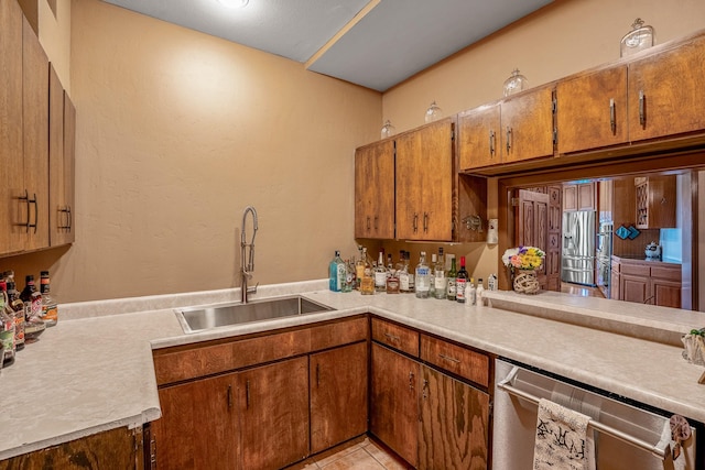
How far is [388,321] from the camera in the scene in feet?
6.76

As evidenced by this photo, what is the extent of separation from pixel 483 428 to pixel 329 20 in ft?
8.03

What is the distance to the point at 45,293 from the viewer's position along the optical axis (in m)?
1.71

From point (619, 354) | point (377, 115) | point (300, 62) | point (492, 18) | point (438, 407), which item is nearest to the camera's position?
point (619, 354)

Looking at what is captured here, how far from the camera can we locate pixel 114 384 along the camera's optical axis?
1.13m

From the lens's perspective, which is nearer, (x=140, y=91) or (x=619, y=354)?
(x=619, y=354)

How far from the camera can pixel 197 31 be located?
88.2 inches

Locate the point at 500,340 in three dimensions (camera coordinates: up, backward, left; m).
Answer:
(-0.48, -1.52, -0.67)

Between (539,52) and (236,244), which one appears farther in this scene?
(236,244)

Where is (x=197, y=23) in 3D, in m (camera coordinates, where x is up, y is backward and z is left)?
(1.35, -2.16, 0.99)

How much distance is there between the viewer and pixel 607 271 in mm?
1847

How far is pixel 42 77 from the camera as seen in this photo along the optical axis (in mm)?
1282

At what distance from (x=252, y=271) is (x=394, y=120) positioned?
5.92ft

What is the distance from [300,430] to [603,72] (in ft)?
7.72

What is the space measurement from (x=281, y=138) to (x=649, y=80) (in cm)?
214

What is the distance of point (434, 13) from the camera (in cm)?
201

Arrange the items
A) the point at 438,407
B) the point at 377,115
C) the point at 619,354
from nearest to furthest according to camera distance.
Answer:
the point at 619,354
the point at 438,407
the point at 377,115

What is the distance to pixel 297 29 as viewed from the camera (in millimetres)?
2246

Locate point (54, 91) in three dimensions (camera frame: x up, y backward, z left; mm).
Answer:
(608, -1435, 1264)

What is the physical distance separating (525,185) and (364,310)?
128 centimetres

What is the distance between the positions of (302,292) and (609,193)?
2073mm

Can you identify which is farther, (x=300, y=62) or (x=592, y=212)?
(x=300, y=62)

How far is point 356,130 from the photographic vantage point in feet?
9.87
